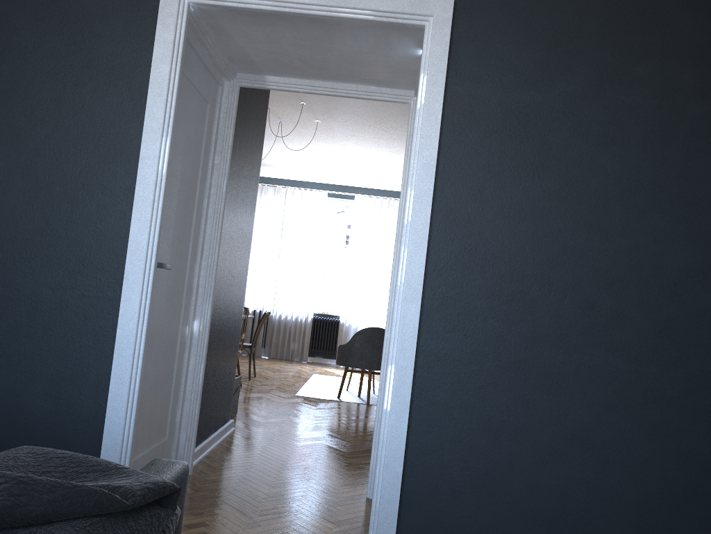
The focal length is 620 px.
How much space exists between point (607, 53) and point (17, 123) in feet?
7.84

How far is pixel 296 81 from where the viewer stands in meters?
3.41

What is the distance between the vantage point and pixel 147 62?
2499 mm

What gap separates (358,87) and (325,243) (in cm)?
701

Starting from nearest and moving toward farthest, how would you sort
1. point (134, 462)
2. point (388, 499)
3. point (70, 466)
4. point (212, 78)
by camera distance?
point (70, 466)
point (388, 499)
point (134, 462)
point (212, 78)

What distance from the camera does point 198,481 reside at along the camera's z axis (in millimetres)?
3266

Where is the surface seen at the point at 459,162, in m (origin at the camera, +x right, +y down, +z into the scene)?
(0.41, -0.45, 2.44)

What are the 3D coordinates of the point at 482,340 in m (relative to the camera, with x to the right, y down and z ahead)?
(0.50, 0.25, 2.41)

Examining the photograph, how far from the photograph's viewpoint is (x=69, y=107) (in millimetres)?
2501

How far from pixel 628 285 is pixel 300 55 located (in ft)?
6.19

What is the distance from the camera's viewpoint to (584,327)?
240 cm

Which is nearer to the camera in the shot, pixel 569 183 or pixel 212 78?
pixel 569 183

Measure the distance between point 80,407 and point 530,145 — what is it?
2.06 meters

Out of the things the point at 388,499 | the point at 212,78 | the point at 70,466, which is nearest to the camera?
the point at 70,466

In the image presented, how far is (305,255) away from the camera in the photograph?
9.94m

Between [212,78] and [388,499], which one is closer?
[388,499]

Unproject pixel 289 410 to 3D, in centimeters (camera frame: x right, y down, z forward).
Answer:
(-60, 121, 558)

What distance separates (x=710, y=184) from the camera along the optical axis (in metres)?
2.41

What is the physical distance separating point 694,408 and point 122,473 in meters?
2.10

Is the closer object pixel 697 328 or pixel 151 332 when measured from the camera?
pixel 697 328

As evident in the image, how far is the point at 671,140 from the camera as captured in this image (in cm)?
242

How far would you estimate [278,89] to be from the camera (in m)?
3.45

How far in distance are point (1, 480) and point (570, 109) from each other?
2.25m
